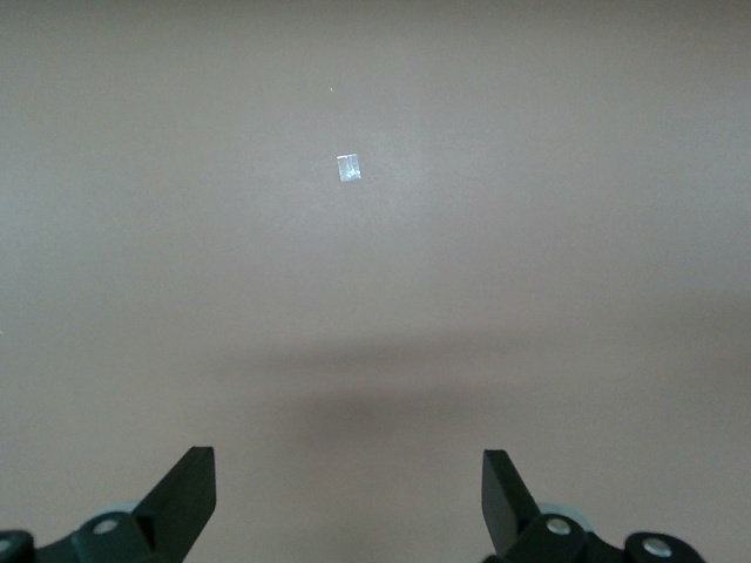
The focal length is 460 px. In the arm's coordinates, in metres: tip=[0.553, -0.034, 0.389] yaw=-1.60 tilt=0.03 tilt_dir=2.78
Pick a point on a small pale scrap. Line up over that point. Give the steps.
Small pale scrap: at (347, 163)
Going straight down, the gripper lands at: (374, 300)
Error right in the picture ≈ -0.028 m
Error up in the picture ≈ 0.166 m
Picture right, in the arm's axes = (cos(yaw), sin(yaw)) = (cos(-1.60), sin(-1.60)) = (-0.029, -1.000)
Picture up, in the arm's axes = (-sin(yaw), cos(yaw)) = (1.000, -0.029)
Move = error right × picture right + error up × picture up = -0.028 × (-0.029, -1.000) + 0.166 × (1.000, -0.029) = (0.167, 0.023) m
Target = tip + move = (0.553, -0.034) + (0.167, 0.023) = (0.720, -0.011) m
Length of the move = √(0.167² + 0.023²) = 0.169 m
Lined up already (within 0.02 m)? 0.169 ≥ 0.02, so no
